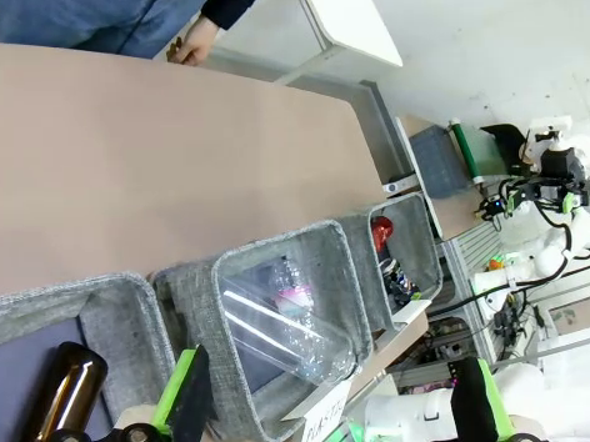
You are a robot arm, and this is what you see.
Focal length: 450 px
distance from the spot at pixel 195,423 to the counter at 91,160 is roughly 20.6 inches
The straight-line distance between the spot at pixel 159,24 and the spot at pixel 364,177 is 25.2 inches.
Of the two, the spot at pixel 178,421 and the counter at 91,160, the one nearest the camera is the spot at pixel 178,421.
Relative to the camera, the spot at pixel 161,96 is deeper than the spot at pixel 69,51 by 4.4 inches.
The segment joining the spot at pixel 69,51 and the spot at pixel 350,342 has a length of 26.2 inches.
